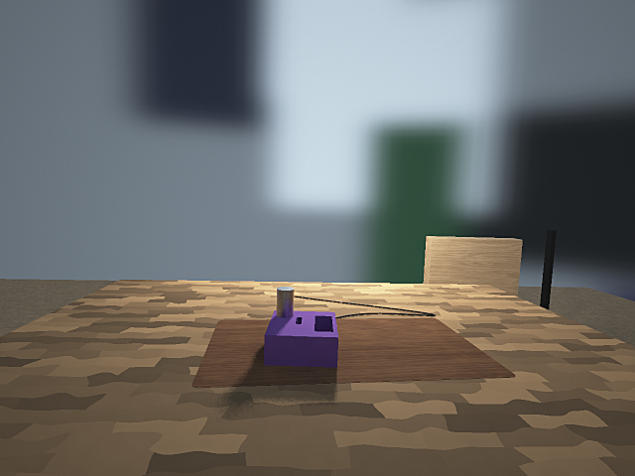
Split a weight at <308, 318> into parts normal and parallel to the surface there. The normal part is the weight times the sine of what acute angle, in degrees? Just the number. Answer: 90
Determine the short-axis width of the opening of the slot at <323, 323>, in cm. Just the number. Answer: 3.3
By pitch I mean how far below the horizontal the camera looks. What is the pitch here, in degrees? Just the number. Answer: 6
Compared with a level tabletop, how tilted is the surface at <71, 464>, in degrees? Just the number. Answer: 0
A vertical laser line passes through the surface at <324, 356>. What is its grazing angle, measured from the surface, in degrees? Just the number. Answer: 0
